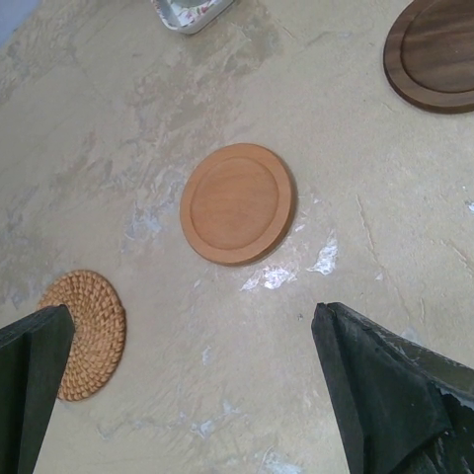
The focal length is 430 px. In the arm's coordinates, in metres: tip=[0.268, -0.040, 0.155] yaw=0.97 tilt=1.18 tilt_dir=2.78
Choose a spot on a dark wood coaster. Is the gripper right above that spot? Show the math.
Dark wood coaster: pixel (467, 46)
Where the gripper would land: (314, 336)
Gap right in the picture ≈ 0.108 m
Gap up in the picture ≈ 0.165 m
Picture right, in the arm's axes = (cos(yaw), sin(yaw)) = (cos(0.97), sin(0.97)) = (0.565, 0.825)
Picture up, in the arm's axes = (-sin(yaw), cos(yaw)) = (-0.825, 0.565)
Move = gap right × picture right + gap up × picture up = 0.108 × (0.565, 0.825) + 0.165 × (-0.825, 0.565) = (-0.075, 0.182) m
New position = tip + move = (0.268, -0.040) + (-0.075, 0.182) = (0.193, 0.142) m
Length of the move = √((-0.075)² + 0.182²) = 0.197 m
Lined up (within 0.02 m)? 0.197 ≥ 0.02, so no
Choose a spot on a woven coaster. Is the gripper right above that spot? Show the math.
Woven coaster: pixel (80, 290)
Where the gripper would land: (314, 336)
Gap right in the picture ≈ -0.199 m
Gap up in the picture ≈ 0.042 m
Picture right, in the arm's axes = (cos(yaw), sin(yaw)) = (cos(0.97), sin(0.97)) = (0.565, 0.825)
Picture up, in the arm's axes = (-sin(yaw), cos(yaw)) = (-0.825, 0.565)
Move = gap right × picture right + gap up × picture up = -0.199 × (0.565, 0.825) + 0.042 × (-0.825, 0.565) = (-0.147, -0.140) m
New position = tip + move = (0.268, -0.040) + (-0.147, -0.140) = (0.121, -0.180) m
Length of the move = √((-0.147)² + (-0.140)²) = 0.203 m
Lined up (within 0.02 m)? 0.203 ≥ 0.02, so no
